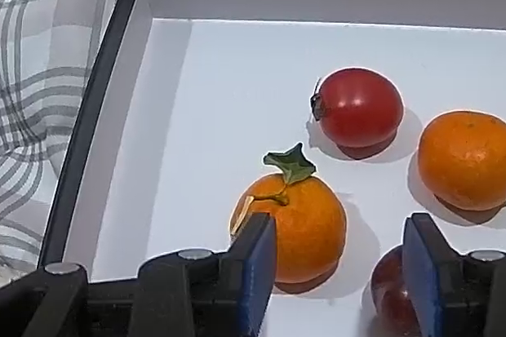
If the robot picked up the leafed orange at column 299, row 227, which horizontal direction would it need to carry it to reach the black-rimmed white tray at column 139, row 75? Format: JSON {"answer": "left"}
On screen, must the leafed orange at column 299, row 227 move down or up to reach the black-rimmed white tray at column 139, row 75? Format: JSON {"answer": "up"}
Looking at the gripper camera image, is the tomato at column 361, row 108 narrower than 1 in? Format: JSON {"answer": false}
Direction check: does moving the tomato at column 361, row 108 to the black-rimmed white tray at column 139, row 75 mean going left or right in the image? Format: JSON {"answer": "left"}
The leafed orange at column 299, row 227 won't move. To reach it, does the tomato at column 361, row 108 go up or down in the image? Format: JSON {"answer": "down"}
